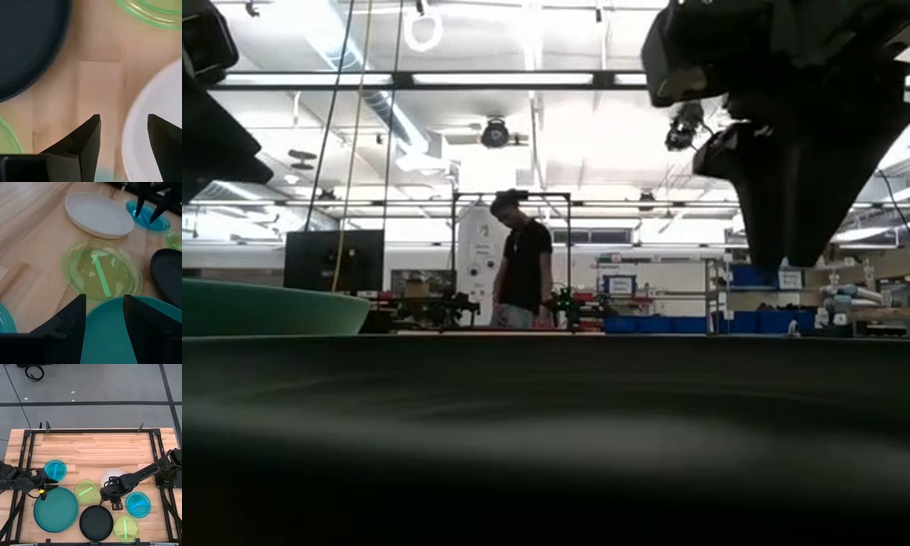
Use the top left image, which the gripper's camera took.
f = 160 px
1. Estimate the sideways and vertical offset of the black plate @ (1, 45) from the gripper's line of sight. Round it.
Slide 11 cm to the left and 4 cm up.
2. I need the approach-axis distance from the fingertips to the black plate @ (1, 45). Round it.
6 cm along the approach axis.
